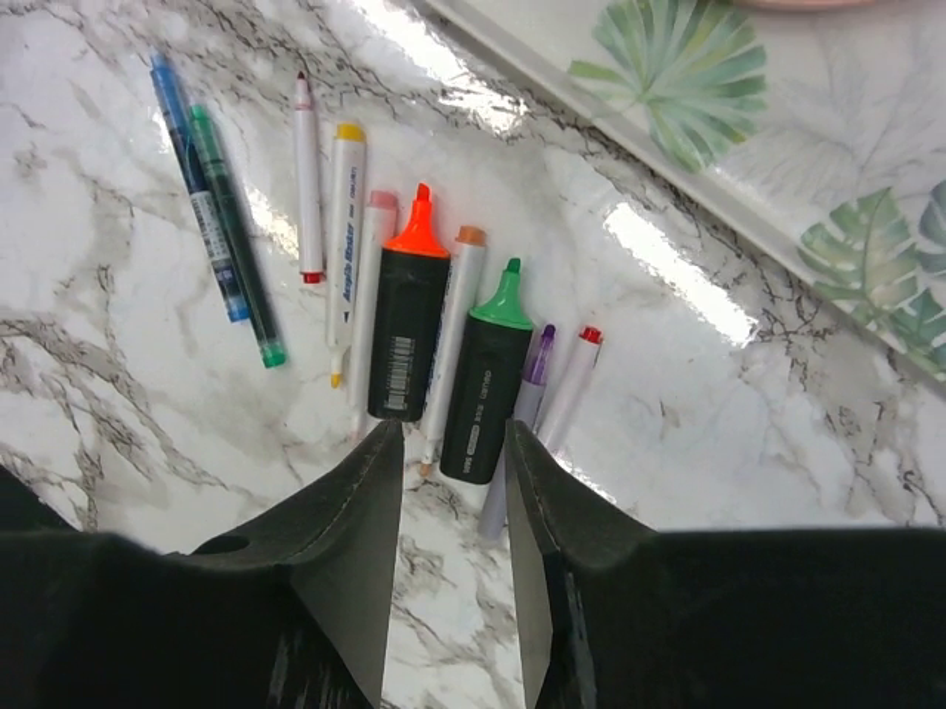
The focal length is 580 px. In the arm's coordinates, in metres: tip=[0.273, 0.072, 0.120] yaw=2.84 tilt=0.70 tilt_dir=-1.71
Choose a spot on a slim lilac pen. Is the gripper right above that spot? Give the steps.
Slim lilac pen: pixel (534, 375)
Spot straight below the gripper: (491, 365)
Error right in the image ≈ 0.017 m
Error up in the image ≈ -0.005 m
Image right, in the arm's axes = (cos(yaw), sin(yaw)) = (cos(2.84), sin(2.84)) = (-0.955, 0.297)
Image up, in the arm's axes = (-sin(yaw), cos(yaw)) = (-0.297, -0.955)
Move = error right · image right + error up · image up = 0.017 · (-0.955, 0.297) + (-0.005) · (-0.297, -0.955) = (-0.015, 0.010) m
Goal = tip + move = (0.273, 0.072) + (-0.015, 0.010) = (0.258, 0.082) m
Distance to move = √((-0.015)² + 0.010²) = 0.018 m
Lined up (within 0.02 m)? 0.018 < 0.02, so yes
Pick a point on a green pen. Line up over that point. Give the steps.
Green pen: pixel (201, 129)
Spot straight below the gripper: (491, 365)
Error right in the image ≈ -0.125 m
Error up in the image ≈ 0.099 m
Image right, in the arm's axes = (cos(yaw), sin(yaw)) = (cos(2.84), sin(2.84)) = (-0.955, 0.297)
Image up, in the arm's axes = (-sin(yaw), cos(yaw)) = (-0.297, -0.955)
Move = error right · image right + error up · image up = -0.125 · (-0.955, 0.297) + 0.099 · (-0.297, -0.955) = (0.090, -0.132) m
Goal = tip + move = (0.273, 0.072) + (0.090, -0.132) = (0.363, -0.060) m
Distance to move = √(0.090² + (-0.132)²) = 0.160 m
Lined up before the move (within 0.02 m)? 0.160 ≥ 0.02, so no
